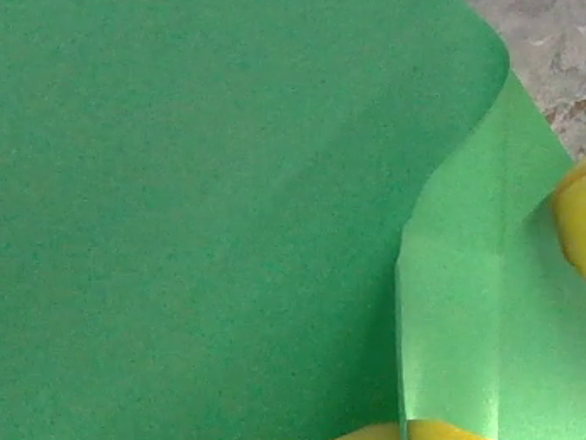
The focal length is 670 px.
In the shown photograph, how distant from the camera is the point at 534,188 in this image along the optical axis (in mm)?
114

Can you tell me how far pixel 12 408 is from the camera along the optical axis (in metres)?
0.088

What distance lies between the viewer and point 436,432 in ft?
0.273

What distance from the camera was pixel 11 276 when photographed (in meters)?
0.088

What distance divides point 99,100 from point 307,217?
0.033m

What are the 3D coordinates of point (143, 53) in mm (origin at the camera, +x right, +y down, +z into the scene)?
(-20, -22, 92)

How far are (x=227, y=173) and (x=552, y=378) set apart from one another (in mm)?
70

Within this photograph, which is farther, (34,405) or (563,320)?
(563,320)

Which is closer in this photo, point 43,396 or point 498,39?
point 43,396

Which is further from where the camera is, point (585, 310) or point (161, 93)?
point (585, 310)

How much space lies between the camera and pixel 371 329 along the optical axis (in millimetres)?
104

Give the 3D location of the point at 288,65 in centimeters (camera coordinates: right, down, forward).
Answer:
(0.0, -2.3, 9.9)

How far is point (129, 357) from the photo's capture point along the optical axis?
0.303ft

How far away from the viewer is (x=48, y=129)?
0.089 m

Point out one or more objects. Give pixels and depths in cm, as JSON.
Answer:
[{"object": "paper", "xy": [132, 143], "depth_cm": 9.2}]

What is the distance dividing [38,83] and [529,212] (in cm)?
7.9

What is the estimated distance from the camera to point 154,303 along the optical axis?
0.093 m

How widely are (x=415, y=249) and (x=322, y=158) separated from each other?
0.071 feet
